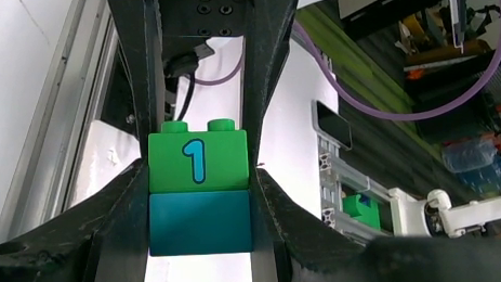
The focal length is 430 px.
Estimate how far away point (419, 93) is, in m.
4.105
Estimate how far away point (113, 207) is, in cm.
10.0
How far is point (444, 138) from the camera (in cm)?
401.7
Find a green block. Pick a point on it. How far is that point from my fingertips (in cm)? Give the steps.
Where the fingertips would meet: pixel (200, 174), depth ≈ 14.9 cm
Green block: pixel (189, 161), depth ≈ 13.7 cm
Forward = object depth - fingertip depth = 13.7 - 14.9 = -1.2 cm
Right of the fingertips ≈ -0.3 cm
Down from the fingertips ≈ -0.6 cm
Straight-line distance = √(forward² + right² + down²) = √((-1.2)² + (-0.3)² + (-0.6)²) = 1.4 cm
